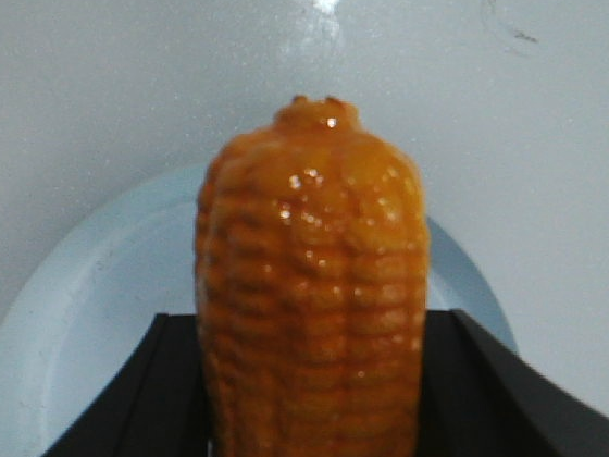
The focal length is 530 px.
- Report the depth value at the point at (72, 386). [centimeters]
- Relative to the camera, the point at (72, 386) sits at a depth of 19.0 centimeters.
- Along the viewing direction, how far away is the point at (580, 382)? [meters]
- The point at (580, 382) is at a depth of 0.210 meters.
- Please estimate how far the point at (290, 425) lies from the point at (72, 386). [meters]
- The straight-line distance between the point at (290, 425) and the point at (72, 386) is 0.133 meters.
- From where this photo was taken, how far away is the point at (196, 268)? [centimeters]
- The camera sees the point at (196, 268) at a depth of 9.4 centimeters.
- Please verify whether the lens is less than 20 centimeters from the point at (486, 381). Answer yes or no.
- yes
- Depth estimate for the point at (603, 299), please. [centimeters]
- The range from the camera to the point at (603, 299) is 21.3 centimeters.
